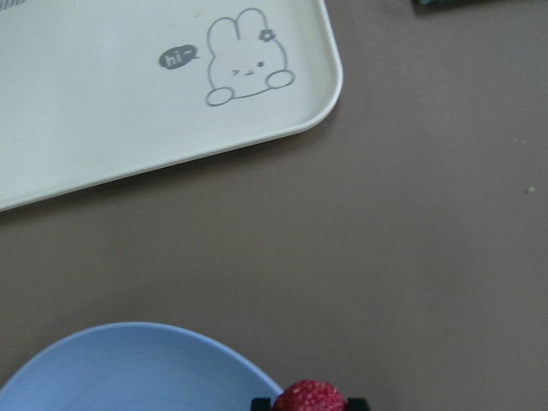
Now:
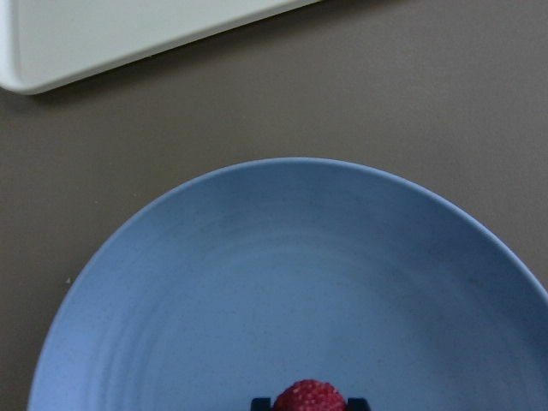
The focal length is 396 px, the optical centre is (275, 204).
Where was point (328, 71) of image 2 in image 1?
[205, 216]
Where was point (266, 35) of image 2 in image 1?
[158, 176]
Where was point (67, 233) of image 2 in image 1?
out of view
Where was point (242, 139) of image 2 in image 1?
[133, 272]
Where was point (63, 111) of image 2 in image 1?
out of view
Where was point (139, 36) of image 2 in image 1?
[54, 167]
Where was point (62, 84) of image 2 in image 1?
out of view
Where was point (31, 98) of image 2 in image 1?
out of view
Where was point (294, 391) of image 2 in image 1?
on the gripper
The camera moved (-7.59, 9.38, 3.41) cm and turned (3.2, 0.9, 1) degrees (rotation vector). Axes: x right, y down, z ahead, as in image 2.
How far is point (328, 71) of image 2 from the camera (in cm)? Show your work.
Same point in image 1: (205, 216)
Lens distortion: small
With the camera's turn undone = (205, 216) rotated by (-3.2, -0.9, -1) degrees = (199, 240)
Disparity in y = 240 − 71 = 169 px
Pixels from centre = 240 − 204 = 36 px
Depth = (focal length × move down − pixels from centre × move ahead) ÷ disparity = (396 × 9.38 − 36 × 3.41) ÷ 169 = (3714.48 − 122.76) ÷ 169 = 3591.72 ÷ 169 = 21.3 cm
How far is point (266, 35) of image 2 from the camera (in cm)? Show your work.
Same point in image 1: (158, 176)
Lens distortion: small
With the camera's turn undone = (158, 176) rotated by (-3.2, -0.9, -1) degrees = (151, 200)
Disparity in y = 200 − 35 = 165 px
Pixels from centre = 200 − 204 = -4 px
Depth = (focal length × move down − pixels from centre × move ahead) ÷ disparity = (396 × 9.38 − (-4) × 3.41) ÷ 165 = (3714.48 − (-13.64)) ÷ 165 = 3728.12 ÷ 165 = 22.6 cm
